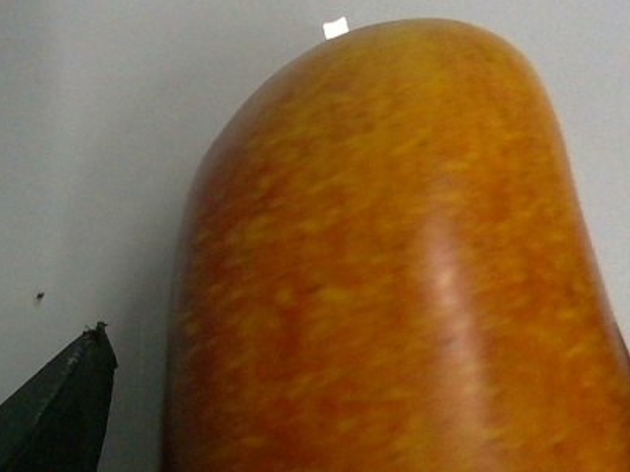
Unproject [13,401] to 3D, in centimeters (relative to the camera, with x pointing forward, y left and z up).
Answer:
(8.1, 3.8, -2.1)

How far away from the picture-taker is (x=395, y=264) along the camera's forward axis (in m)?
0.065

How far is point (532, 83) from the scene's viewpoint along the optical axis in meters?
0.081

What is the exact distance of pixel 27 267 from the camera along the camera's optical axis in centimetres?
11.4

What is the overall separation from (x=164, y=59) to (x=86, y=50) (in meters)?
0.015

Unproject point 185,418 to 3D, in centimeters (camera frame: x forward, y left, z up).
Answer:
(7.2, 1.4, -2.0)

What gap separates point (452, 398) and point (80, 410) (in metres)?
0.052

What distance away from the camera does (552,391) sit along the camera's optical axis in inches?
2.61

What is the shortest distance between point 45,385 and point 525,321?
0.060m

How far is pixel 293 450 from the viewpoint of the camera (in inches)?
2.46

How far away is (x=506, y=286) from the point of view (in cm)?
6.7

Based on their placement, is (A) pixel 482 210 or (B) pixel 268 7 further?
(B) pixel 268 7

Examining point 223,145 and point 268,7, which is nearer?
point 223,145

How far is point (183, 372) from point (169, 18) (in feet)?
0.264

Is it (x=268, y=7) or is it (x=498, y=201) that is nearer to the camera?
(x=498, y=201)

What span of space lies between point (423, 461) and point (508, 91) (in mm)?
44

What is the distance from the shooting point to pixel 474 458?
6.1 centimetres

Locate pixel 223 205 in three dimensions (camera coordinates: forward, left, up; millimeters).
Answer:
(75, 11, 4)

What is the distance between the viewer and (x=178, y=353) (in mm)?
76

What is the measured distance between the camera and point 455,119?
0.232 ft
